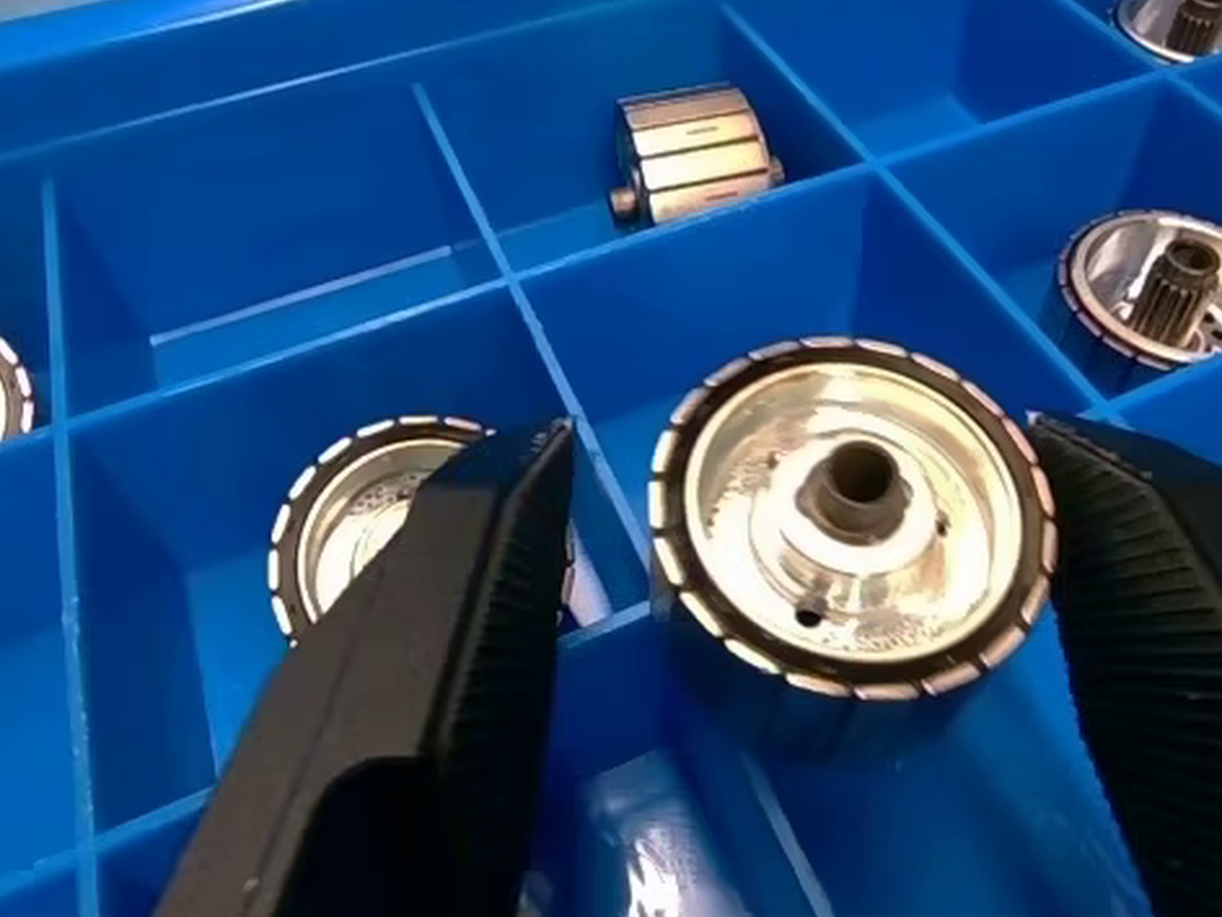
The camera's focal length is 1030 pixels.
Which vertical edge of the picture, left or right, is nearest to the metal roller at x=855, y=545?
right

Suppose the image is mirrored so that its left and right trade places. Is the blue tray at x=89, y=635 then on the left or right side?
right

